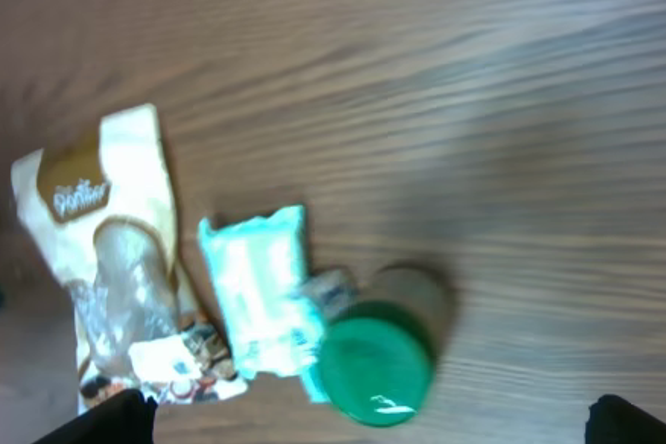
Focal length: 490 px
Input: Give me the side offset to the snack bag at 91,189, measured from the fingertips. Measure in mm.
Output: Left 215 mm.
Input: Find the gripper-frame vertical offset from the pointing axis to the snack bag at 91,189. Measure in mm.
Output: Down 45 mm.
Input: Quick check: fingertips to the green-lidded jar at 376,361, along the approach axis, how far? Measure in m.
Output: About 0.134 m.
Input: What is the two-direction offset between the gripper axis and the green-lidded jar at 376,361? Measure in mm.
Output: Left 5 mm, down 93 mm.
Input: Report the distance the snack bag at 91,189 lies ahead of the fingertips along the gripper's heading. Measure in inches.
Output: About 10.5 in.
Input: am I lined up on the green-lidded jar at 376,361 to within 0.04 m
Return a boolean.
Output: False
